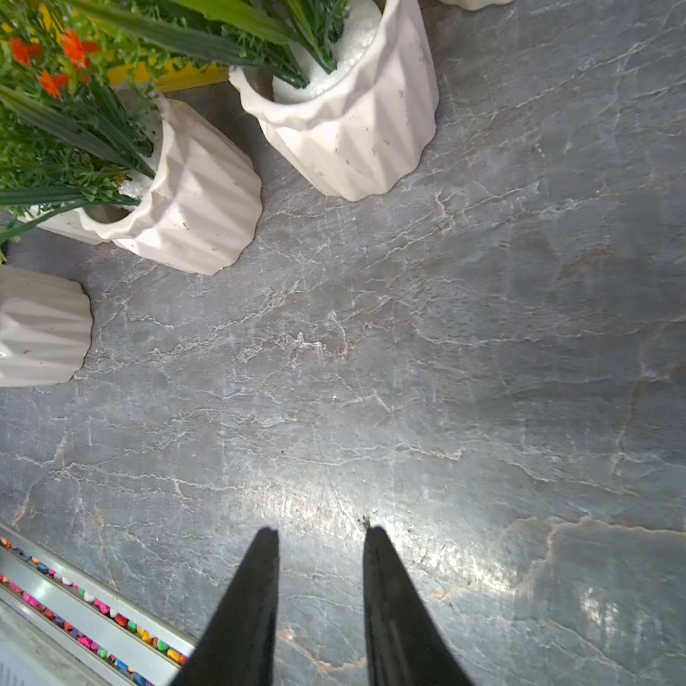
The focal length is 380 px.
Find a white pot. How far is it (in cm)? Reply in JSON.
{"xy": [354, 136], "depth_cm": 17.7}
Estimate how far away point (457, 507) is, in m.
0.197
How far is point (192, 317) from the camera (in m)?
0.283
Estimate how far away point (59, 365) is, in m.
0.311
